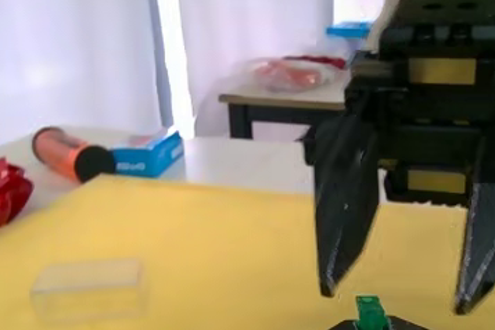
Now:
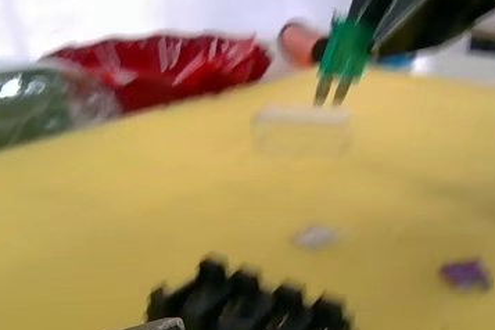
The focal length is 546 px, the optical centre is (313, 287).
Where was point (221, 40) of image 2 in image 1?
out of view
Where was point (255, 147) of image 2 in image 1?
[41, 316]
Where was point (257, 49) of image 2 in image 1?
[12, 170]
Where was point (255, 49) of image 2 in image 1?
[10, 171]
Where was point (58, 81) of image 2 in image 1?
out of view
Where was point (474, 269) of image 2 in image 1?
out of view
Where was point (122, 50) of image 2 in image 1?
out of view
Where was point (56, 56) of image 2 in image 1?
out of view
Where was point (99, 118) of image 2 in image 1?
out of view
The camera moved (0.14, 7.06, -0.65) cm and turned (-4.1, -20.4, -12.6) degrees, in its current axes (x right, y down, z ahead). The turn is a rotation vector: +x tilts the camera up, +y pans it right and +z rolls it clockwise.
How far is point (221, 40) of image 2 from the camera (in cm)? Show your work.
Same point in image 1: out of view, so can't triangulate
Depth ≈ 65.4 cm
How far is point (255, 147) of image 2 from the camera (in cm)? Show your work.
Same point in image 1: (41, 316)
Lens distortion: small
Without the rotation = (41, 316) rotated by (4.1, 20.4, 12.6) degrees = (258, 242)
Disparity in y = 242 - 147 = 95 px
Pixels from centre = 242 - 287 = -45 px
Depth = (focal length × move down - pixels from centre × move ahead) / disparity = (546 × 7.06 - (-45) × (-0.65)) / 95 = (3854.76 - 29.25) / 95 = 3825.51 / 95 = 40.3 cm
